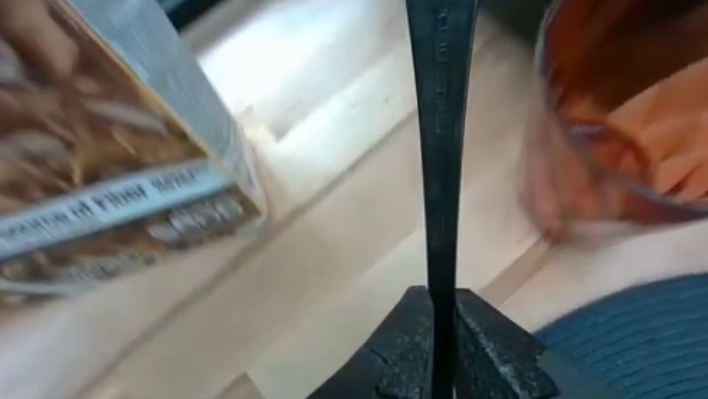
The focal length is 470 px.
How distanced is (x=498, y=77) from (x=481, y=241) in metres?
0.093

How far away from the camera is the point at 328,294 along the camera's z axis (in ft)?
0.772

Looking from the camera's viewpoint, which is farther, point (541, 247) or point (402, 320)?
point (541, 247)

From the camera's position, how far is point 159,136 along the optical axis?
175 millimetres

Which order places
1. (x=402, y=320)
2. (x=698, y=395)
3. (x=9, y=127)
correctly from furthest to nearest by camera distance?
(x=698, y=395) > (x=9, y=127) > (x=402, y=320)

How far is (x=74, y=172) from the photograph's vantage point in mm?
183

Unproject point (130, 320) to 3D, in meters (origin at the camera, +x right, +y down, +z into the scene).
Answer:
(-0.115, 0.063, 0.249)

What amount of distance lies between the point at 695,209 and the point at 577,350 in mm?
105

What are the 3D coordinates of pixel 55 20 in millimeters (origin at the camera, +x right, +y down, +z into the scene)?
(-75, -45, 128)

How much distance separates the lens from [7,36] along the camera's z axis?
0.427 ft

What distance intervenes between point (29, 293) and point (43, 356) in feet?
0.114

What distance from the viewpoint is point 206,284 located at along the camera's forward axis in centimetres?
24.8

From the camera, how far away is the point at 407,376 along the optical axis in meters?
0.063

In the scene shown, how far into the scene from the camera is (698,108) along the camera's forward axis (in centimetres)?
17.2

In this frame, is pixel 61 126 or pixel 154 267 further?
pixel 154 267

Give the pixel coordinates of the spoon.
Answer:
[436,134]

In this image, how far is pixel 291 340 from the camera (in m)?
0.232

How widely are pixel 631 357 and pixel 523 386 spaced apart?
0.597 ft
